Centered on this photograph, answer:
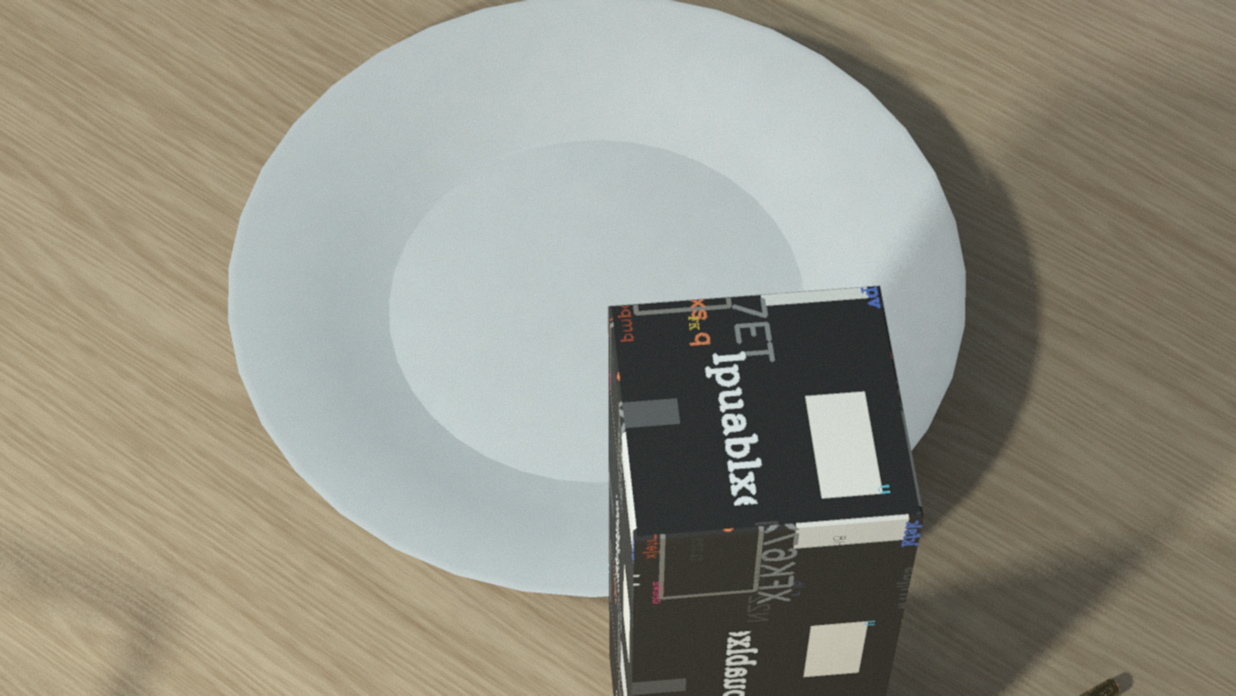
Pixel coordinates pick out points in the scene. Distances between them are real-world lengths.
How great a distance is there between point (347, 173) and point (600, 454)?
147 mm

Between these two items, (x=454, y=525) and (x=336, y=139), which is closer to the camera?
(x=454, y=525)

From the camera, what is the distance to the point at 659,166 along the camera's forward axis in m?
0.901

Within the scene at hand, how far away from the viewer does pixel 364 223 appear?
88.0 centimetres

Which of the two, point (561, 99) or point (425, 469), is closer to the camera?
point (425, 469)

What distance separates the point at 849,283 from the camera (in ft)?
2.840

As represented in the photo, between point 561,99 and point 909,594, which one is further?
point 561,99

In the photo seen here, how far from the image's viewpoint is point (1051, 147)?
2.991ft

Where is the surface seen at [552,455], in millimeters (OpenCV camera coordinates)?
(-23, 37, 831)

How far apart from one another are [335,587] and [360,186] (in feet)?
0.522

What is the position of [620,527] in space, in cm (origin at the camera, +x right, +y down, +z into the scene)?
(0.1, 4.8, 65.2)

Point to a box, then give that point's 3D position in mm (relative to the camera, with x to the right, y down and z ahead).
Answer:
(757,496), at (34, 36, 594)

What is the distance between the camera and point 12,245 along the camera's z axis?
88.6cm

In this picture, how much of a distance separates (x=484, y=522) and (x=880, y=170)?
7.91 inches

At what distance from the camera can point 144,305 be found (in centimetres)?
87.1

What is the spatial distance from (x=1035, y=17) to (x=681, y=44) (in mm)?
144

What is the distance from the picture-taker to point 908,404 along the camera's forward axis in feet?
2.698

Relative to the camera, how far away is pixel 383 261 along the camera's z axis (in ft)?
2.870
